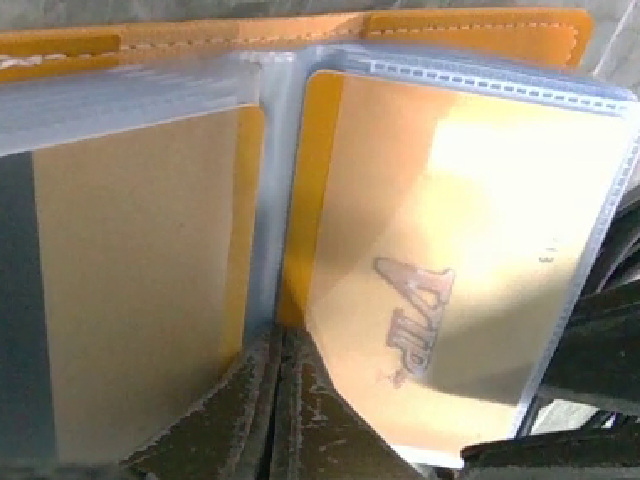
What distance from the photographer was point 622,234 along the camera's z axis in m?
0.23

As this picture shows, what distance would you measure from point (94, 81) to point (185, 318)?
0.04 m

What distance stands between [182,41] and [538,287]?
0.08 metres

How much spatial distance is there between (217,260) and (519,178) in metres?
0.05

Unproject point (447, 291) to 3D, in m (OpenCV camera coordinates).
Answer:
(0.025, 0.010, 0.140)

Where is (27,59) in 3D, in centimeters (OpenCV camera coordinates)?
(-3.8, -2.3, 9.3)

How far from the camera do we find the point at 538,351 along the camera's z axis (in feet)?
0.48

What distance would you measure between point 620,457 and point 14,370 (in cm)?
9.6

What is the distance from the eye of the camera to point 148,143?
9.3 centimetres

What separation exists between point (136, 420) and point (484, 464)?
0.07 m

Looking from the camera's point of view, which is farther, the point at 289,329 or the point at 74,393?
the point at 289,329

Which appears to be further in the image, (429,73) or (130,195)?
(429,73)

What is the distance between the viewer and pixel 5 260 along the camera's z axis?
0.09m

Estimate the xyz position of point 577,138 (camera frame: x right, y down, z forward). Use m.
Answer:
(0.043, -0.017, 0.121)

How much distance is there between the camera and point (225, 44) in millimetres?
111

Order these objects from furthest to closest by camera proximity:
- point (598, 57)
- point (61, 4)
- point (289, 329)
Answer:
point (598, 57)
point (289, 329)
point (61, 4)

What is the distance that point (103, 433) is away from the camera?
0.11m

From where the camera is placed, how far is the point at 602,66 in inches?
7.12

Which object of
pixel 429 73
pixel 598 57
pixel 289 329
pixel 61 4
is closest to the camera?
pixel 61 4

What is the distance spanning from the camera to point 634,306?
0.14 metres

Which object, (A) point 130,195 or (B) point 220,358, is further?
(B) point 220,358

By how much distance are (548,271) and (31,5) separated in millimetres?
97

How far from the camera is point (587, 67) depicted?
177mm
